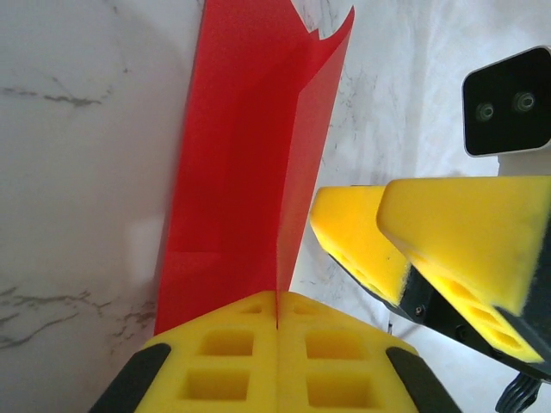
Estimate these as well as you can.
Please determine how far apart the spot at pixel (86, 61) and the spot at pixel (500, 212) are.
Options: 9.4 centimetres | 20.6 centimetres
9.4 centimetres
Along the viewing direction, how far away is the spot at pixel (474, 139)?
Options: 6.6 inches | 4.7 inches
6.6 inches
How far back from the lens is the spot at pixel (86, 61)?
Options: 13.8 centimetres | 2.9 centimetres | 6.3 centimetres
6.3 centimetres
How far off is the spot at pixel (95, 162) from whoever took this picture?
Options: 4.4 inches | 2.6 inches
2.6 inches
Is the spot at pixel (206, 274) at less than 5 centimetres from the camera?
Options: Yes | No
No
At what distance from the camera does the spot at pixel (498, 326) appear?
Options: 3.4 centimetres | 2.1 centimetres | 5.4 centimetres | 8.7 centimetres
8.7 centimetres
